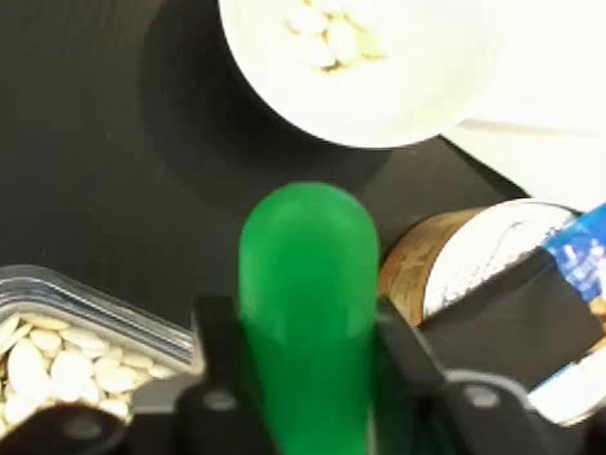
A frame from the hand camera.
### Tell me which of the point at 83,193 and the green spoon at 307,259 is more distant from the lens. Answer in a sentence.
That's the point at 83,193.

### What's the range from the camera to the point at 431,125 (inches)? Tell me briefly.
Depth: 14.3 in.

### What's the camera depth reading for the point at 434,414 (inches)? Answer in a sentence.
Its depth is about 5.2 in.

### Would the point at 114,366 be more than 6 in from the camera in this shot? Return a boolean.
true

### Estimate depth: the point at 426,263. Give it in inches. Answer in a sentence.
I'd estimate 14.9 in.

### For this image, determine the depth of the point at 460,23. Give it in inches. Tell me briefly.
Looks like 15.3 in.

